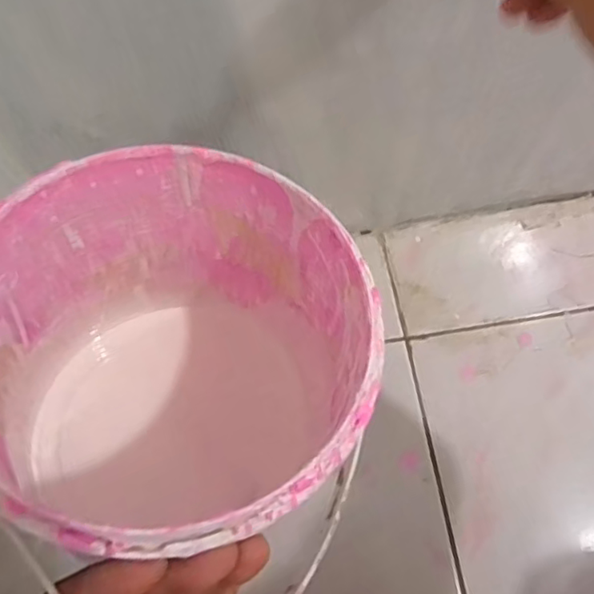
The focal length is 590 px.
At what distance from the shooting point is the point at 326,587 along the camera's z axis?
0.613m

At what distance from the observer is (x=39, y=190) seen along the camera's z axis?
0.270 meters

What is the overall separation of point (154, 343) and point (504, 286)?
459 millimetres

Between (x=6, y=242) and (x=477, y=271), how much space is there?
1.883ft

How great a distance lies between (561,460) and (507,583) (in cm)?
14.1

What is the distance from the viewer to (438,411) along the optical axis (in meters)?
0.668

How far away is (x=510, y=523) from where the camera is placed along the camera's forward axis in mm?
646

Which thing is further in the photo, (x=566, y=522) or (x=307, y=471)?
(x=566, y=522)

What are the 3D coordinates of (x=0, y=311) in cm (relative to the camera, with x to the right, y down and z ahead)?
(-14.3, 0.5, 29.3)

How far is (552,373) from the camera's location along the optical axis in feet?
2.243

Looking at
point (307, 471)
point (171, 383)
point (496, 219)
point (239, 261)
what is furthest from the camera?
point (496, 219)

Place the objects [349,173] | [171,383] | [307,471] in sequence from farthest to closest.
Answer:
1. [349,173]
2. [171,383]
3. [307,471]

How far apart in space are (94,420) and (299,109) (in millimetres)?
283

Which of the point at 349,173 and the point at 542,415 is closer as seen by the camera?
the point at 349,173

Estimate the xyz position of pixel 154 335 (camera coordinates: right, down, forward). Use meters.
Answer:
(-0.101, 0.025, 0.426)

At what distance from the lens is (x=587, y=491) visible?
0.656 m

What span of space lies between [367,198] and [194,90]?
26.1cm

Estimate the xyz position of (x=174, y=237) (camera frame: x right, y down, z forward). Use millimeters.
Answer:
(-74, -38, 359)

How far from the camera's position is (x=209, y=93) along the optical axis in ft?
1.477

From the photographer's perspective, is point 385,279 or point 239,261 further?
point 385,279

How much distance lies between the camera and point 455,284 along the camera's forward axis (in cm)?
71.6

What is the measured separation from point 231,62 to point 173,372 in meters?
0.229

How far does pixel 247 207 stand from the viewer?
32.2 centimetres
